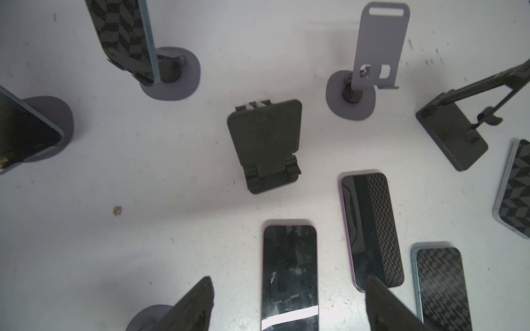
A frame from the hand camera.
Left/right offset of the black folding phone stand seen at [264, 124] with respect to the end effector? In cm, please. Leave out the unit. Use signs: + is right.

-1.8

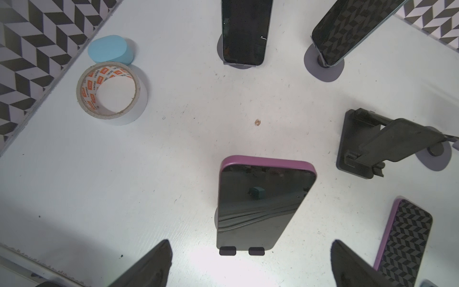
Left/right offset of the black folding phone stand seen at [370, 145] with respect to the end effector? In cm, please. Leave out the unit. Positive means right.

19.0

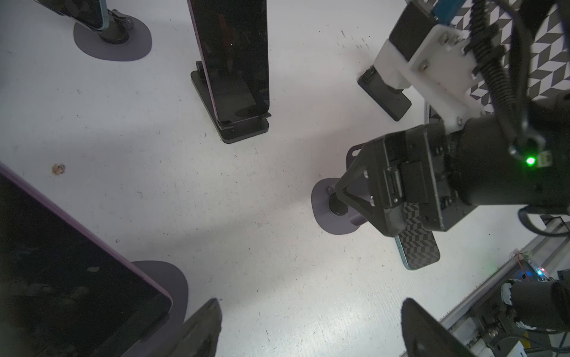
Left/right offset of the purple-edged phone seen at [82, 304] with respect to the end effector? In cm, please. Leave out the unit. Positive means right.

-13.6

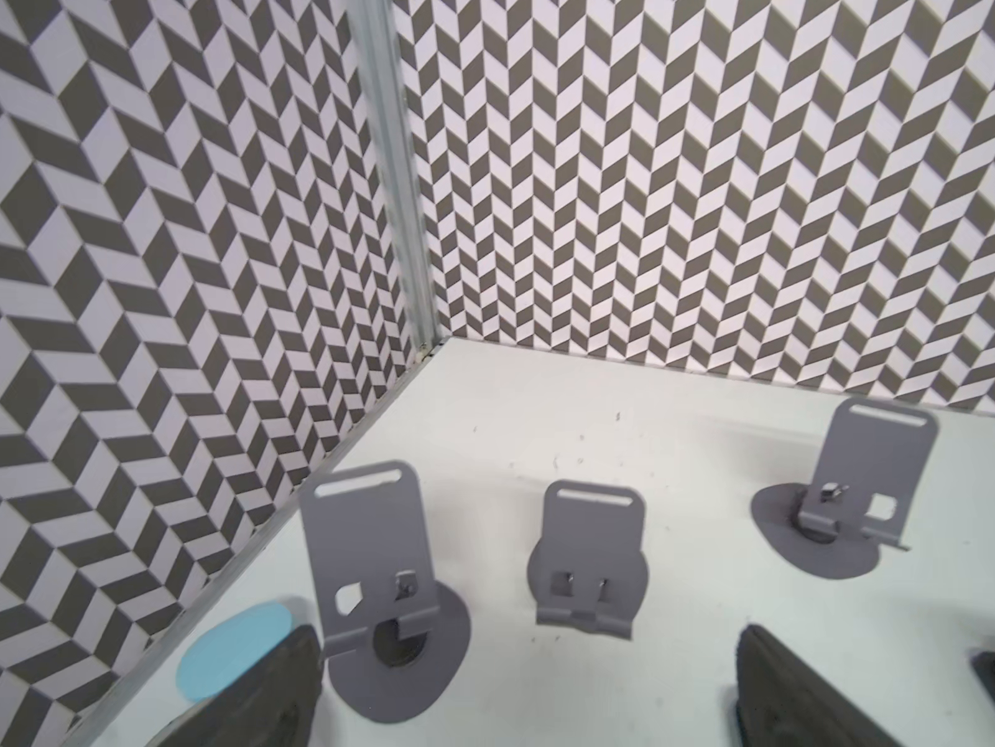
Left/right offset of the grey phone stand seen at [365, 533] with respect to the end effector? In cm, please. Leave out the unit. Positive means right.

-7.7

